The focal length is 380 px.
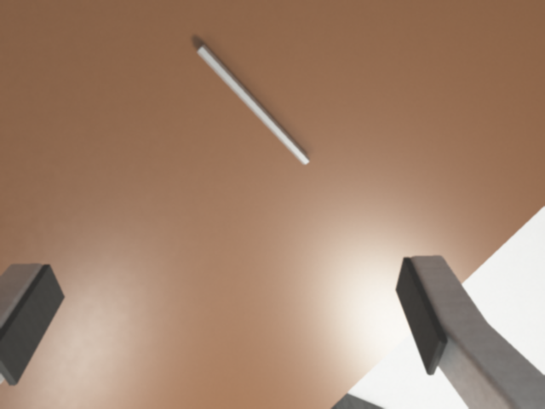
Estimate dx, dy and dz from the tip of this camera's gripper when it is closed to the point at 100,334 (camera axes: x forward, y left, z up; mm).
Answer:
(108, 85, -53)

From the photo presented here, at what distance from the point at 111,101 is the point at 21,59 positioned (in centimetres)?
3.5

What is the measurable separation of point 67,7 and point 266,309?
0.576 ft

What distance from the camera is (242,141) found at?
17.8 cm

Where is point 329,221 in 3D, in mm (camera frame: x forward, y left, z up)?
(205, -31, -9)

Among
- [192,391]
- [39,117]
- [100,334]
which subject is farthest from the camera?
[192,391]

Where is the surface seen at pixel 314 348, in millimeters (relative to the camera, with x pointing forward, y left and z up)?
(247, -27, -92)

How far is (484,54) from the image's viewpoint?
17.5cm

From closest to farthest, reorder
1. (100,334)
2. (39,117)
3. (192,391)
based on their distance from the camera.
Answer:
1. (39,117)
2. (100,334)
3. (192,391)

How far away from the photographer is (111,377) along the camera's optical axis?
0.23m

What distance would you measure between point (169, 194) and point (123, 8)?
0.264 feet

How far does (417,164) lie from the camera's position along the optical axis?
0.20 meters

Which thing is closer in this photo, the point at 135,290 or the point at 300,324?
the point at 135,290

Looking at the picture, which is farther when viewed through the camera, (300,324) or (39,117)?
(300,324)

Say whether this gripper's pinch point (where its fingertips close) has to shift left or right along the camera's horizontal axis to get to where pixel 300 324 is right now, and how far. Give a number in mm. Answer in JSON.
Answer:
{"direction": "right", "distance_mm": 29}

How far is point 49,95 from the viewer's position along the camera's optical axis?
0.16 meters

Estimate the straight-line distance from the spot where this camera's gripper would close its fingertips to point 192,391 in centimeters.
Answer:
17.7

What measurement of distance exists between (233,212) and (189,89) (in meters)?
0.06

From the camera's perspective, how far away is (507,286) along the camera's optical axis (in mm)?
1418

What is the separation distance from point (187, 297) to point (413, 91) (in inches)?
6.22

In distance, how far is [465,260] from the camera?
230 millimetres

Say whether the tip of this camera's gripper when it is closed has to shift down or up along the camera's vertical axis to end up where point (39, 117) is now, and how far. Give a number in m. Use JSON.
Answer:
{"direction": "up", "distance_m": 0.057}

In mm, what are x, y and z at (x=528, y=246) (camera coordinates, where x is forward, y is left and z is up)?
(1343, -893, -147)

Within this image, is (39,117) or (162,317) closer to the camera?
(39,117)

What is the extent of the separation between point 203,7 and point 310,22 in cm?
4.3

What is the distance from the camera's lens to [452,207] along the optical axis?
0.693 feet

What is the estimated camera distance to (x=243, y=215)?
196mm
